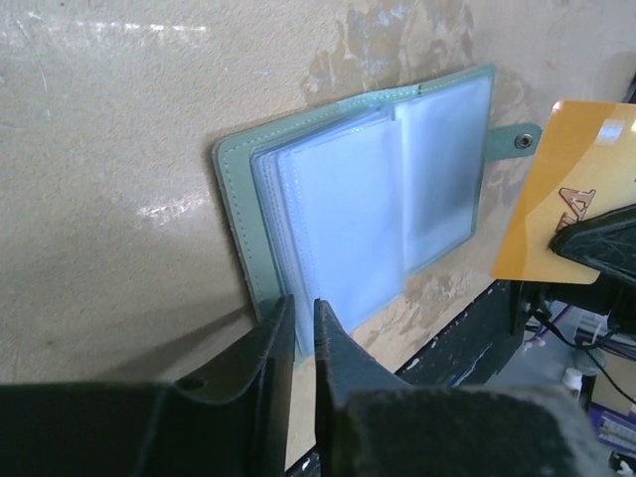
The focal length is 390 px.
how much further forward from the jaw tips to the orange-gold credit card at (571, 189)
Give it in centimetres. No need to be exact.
approximately 5 cm
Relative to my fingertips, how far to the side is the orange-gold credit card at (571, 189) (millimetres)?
118 mm to the right
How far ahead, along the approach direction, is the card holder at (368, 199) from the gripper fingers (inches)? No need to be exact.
approximately 2 in
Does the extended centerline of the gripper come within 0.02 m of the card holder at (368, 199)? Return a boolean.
false
